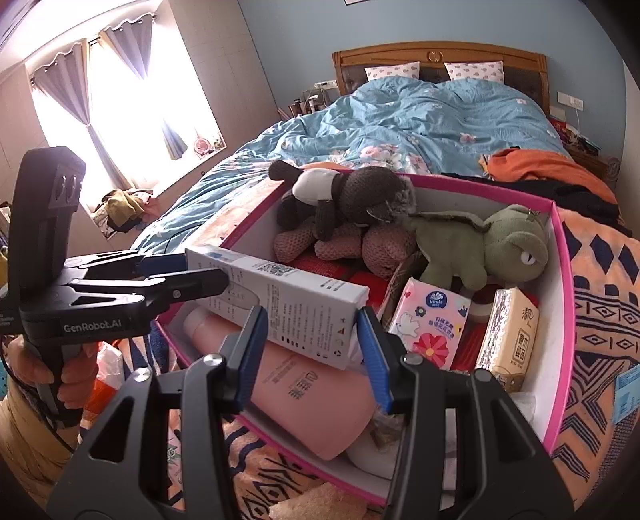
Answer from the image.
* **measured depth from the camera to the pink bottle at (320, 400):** 12.3 cm
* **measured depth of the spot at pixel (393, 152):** 69.3 cm
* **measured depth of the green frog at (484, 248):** 15.7 cm
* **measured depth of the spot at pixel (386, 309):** 19.8 cm
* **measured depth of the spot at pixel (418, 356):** 7.4 cm
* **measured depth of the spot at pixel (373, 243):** 23.3 cm
